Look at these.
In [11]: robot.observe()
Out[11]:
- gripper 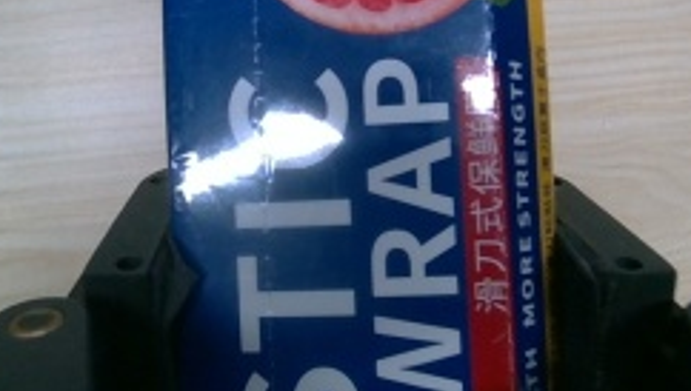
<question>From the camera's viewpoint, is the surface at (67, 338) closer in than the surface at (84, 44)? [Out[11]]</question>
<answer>yes</answer>
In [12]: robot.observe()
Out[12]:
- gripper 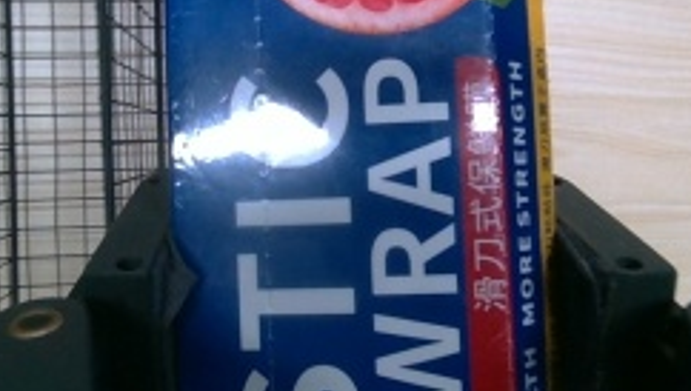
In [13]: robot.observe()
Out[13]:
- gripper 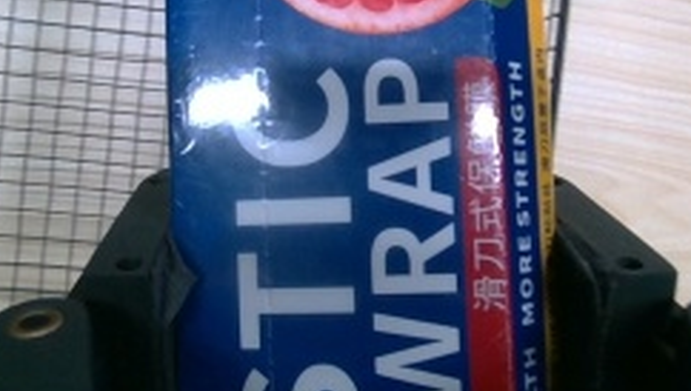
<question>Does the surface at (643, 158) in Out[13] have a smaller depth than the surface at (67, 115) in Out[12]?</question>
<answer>no</answer>
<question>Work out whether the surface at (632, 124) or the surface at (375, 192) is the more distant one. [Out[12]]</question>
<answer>the surface at (632, 124)</answer>
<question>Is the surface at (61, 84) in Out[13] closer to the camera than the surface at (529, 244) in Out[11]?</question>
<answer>no</answer>
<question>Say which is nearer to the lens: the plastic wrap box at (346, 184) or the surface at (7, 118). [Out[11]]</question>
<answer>the plastic wrap box at (346, 184)</answer>
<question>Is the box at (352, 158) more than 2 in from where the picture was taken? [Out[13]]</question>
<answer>yes</answer>
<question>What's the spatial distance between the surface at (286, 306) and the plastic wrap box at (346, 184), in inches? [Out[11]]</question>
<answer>0.7 in</answer>
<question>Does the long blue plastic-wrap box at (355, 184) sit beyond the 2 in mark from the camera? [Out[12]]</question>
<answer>yes</answer>
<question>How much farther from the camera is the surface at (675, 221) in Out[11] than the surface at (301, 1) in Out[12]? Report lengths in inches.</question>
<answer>8.1 in</answer>
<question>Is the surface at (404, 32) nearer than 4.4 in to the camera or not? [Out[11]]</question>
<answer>yes</answer>
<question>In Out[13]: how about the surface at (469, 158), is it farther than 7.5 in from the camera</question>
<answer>no</answer>
